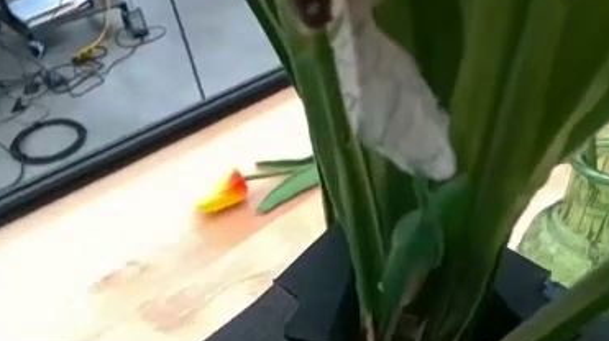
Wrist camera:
Along the image's horizontal, which way should someone push the green vase seen at (578, 231) to move it toward the leaf seen at (301, 182), left or right? left
Would pulling the green vase seen at (578, 231) toward the leaf seen at (301, 182) mean dragging it to the left in the image? yes
Is it true that the green vase seen at (578, 231) is closer to the camera than the leaf seen at (301, 182)? yes
If both were identical tools, which would look larger to this wrist camera, the green vase seen at (578, 231) or the leaf seen at (301, 182)? the green vase
